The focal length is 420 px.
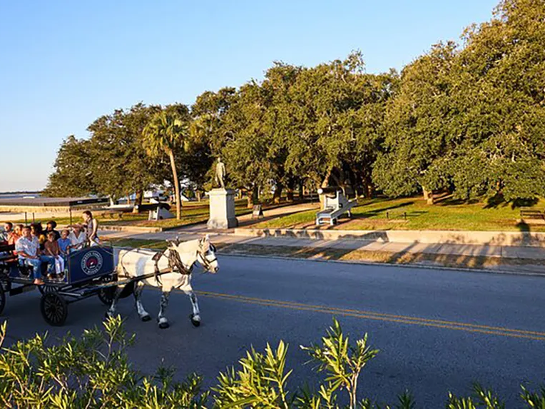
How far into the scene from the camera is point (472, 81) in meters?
21.9

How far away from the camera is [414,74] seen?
26500mm

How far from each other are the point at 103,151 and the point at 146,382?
122 feet

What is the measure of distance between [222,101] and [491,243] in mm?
31527

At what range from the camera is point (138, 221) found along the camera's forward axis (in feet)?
99.4

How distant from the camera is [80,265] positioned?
8575 millimetres

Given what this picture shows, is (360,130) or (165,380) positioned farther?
(360,130)

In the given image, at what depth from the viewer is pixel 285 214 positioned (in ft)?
105

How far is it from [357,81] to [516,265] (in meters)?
27.2

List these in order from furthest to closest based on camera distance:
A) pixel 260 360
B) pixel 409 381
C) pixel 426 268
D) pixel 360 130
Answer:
pixel 360 130 → pixel 426 268 → pixel 409 381 → pixel 260 360

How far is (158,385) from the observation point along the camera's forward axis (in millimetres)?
5937

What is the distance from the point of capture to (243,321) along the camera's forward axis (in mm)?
8518

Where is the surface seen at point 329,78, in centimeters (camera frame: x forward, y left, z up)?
(3676, -495, 1101)

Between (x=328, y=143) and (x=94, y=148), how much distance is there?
2141 cm

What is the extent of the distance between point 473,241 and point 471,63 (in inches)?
402

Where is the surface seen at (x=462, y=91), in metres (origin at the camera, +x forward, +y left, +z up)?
(21.78, -9.56, 5.70)

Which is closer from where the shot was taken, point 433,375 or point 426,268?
point 433,375

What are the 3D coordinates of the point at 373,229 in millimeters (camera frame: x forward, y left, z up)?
(21446, -5058, -1258)

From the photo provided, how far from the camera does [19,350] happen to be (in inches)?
122

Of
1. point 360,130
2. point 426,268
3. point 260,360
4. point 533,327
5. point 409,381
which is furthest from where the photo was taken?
point 360,130

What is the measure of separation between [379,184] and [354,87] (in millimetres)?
11678

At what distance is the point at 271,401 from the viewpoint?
2.36m
